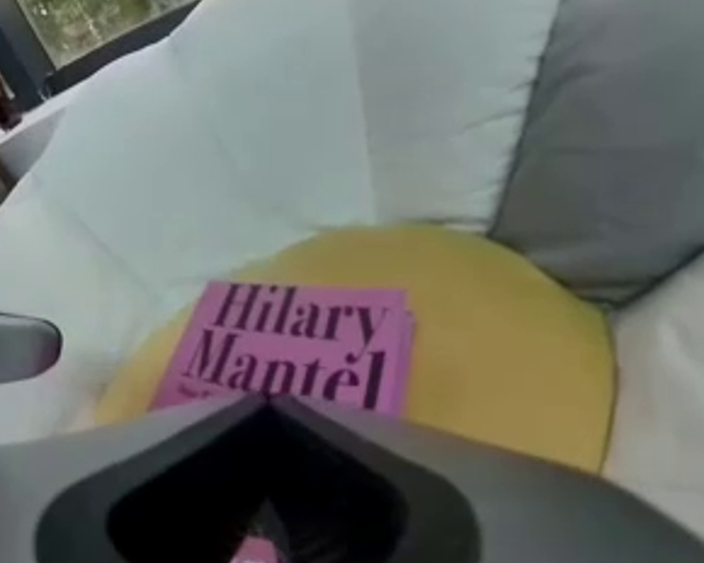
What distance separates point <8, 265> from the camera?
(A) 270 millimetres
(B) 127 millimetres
A

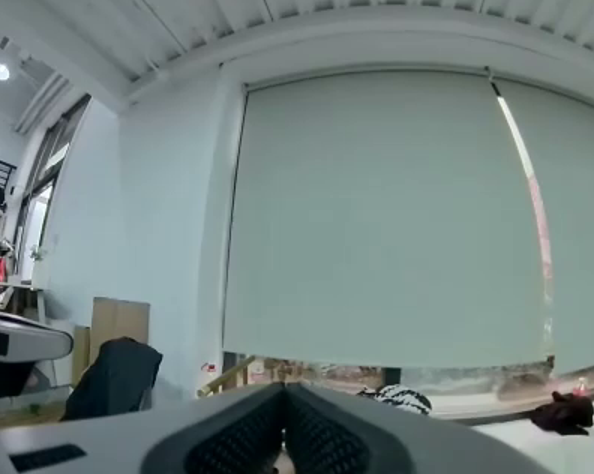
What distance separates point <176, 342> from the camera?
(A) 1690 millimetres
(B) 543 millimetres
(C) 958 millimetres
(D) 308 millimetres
C

